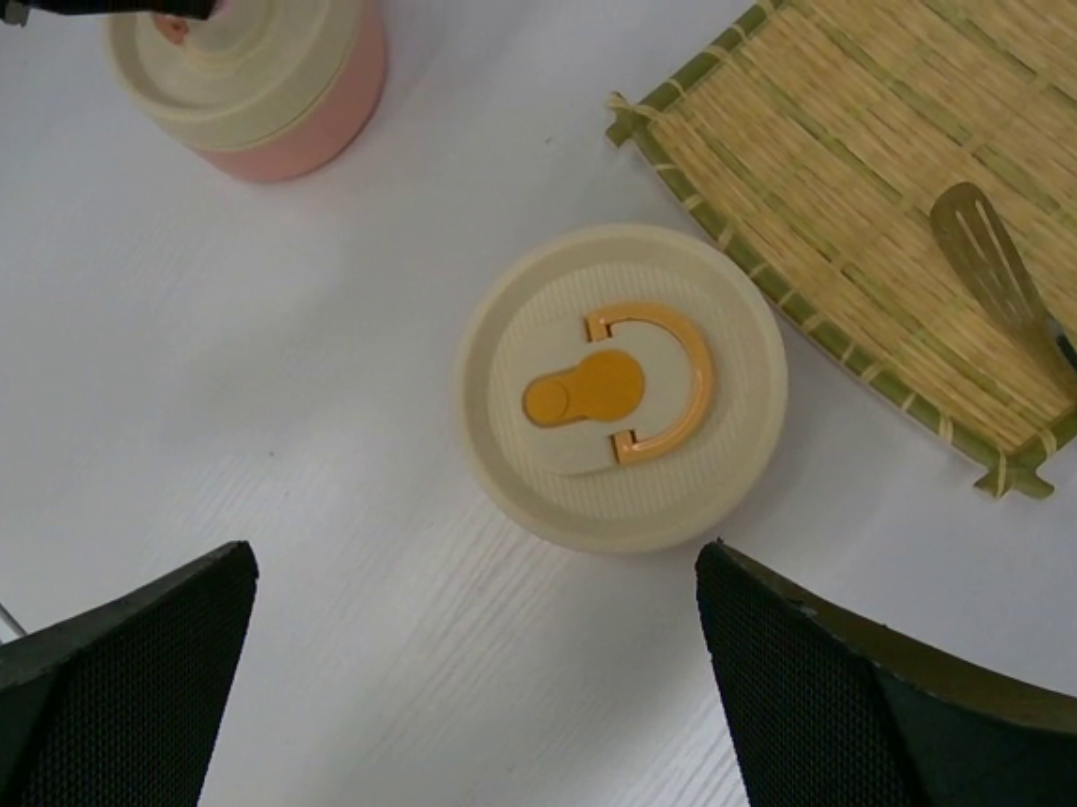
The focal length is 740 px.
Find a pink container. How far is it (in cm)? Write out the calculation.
Pixel: (267, 89)
Edges: (130, 91), (379, 91)
Size in pixels = 379 - 130 = 249 px
Real size ≈ 11.3 cm
Depth = focal length * real size / size in pixels = 740 * 11.3 / 249 = 33.6 cm
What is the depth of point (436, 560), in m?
0.328
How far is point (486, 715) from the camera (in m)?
0.315
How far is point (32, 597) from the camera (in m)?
0.379
